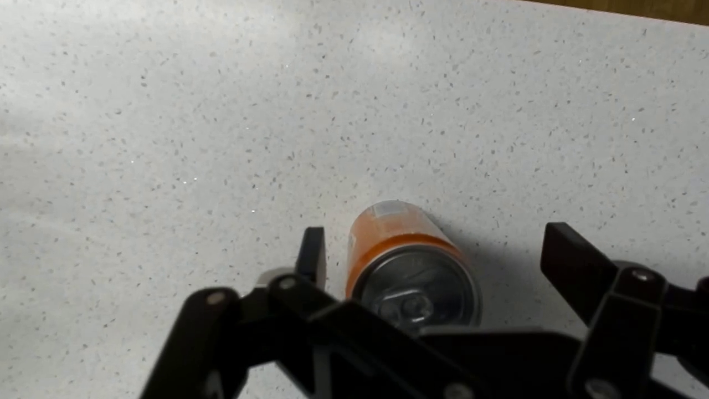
The distance from the camera to the point at 686,92 comes out to 10.1in.
The distance from the camera to the can at 399,239 comes out to 6.5in.
The distance from the camera to the point at 199,70 comes out to 9.8in.
The distance from the camera to the point at 77,115 comes out to 9.9in.
